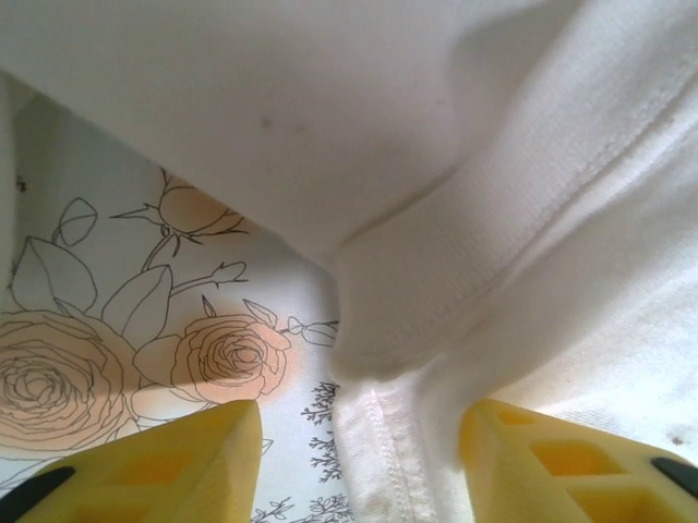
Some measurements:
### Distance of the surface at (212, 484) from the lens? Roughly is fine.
6 cm.

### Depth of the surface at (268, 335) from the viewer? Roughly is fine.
10 cm.

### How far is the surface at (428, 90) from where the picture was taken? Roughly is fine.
8 cm.

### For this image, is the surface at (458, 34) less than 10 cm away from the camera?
Yes.

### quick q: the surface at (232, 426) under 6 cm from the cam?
No.

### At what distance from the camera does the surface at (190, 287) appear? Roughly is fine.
9 cm.

